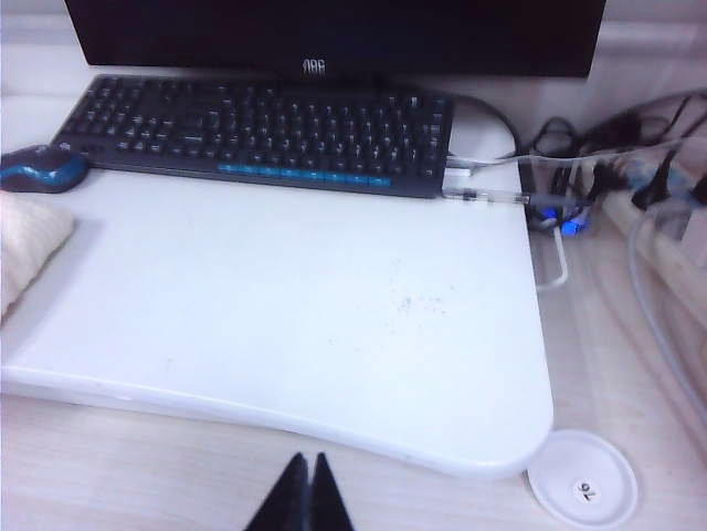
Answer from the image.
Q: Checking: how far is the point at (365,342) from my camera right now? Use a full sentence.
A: The point at (365,342) lies at roughly 0.374 m from the camera.
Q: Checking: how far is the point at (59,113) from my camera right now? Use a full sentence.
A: The point at (59,113) lies at roughly 0.665 m from the camera.
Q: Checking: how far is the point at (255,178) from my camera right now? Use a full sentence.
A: The point at (255,178) lies at roughly 0.511 m from the camera.
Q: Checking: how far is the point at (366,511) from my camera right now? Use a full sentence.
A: The point at (366,511) lies at roughly 0.320 m from the camera.
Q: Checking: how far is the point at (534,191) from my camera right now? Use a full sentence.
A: The point at (534,191) lies at roughly 0.521 m from the camera.
